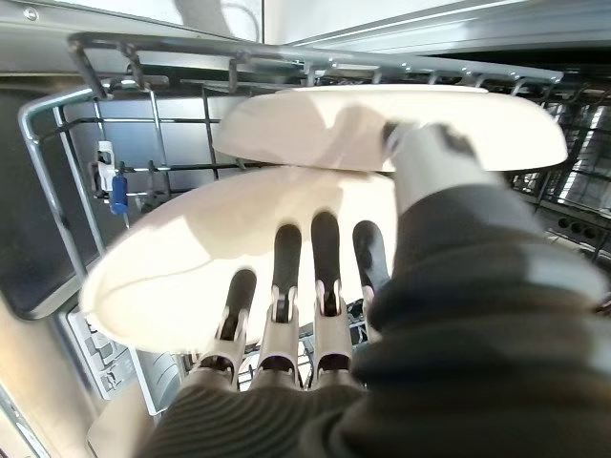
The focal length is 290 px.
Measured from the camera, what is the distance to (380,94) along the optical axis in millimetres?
109

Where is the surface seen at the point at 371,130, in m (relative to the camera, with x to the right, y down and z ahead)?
(0.026, -0.039, 0.110)

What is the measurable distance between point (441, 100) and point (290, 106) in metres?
0.057

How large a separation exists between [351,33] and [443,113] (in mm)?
323

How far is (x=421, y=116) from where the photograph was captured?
0.356ft

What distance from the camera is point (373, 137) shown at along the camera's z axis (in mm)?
110

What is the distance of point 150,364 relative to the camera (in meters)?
0.308

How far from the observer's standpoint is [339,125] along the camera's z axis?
0.111 m

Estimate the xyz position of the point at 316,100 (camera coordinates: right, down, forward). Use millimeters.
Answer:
(5, -51, 113)

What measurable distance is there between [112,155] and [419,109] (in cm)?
21.2

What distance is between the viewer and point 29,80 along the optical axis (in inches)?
8.48

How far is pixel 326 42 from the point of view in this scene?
42.0 cm

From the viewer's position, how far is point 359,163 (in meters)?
0.114

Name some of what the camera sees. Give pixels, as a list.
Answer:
- larger plate [192, 259]
